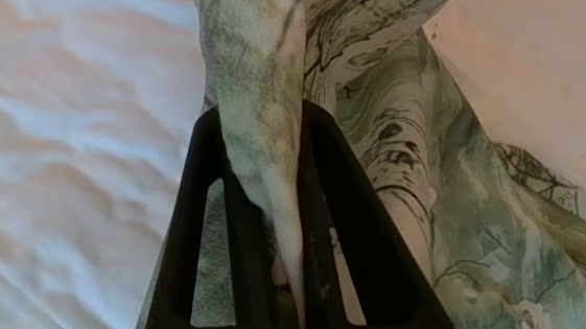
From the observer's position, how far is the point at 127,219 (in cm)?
41.8

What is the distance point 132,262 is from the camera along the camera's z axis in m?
0.409

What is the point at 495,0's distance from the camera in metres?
0.584

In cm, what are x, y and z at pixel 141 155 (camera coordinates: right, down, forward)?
(-10.0, -0.6, 43.8)

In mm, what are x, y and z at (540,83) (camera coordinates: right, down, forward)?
(188, -64, 559)

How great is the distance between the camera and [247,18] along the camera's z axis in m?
0.098

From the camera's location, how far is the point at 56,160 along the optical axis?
0.419 meters

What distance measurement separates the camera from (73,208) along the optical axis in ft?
1.348

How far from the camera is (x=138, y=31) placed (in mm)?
470

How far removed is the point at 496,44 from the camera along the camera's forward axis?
562 mm

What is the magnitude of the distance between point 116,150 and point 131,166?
0.047 feet

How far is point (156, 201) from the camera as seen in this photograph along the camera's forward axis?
42.9cm

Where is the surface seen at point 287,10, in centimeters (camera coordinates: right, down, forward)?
(-0.1, -2.2, 9.9)
